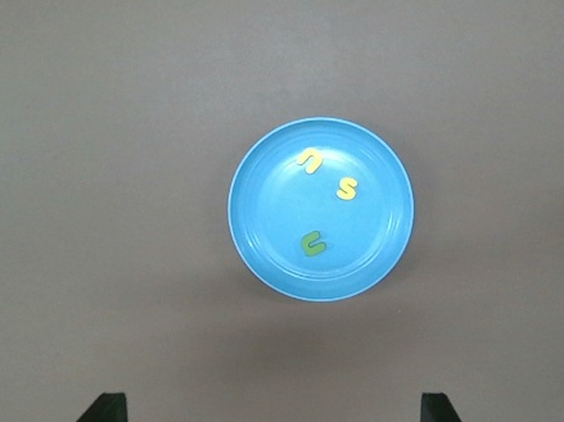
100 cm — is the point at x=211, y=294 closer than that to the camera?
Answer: Yep.
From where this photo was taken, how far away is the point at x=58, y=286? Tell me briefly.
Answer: Roughly 57.6 cm.
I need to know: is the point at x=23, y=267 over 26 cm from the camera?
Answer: Yep.
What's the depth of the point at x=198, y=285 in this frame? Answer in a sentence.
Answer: The camera is 56.8 cm from the point at x=198, y=285.
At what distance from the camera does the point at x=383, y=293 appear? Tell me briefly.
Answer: Looks like 55.9 cm.
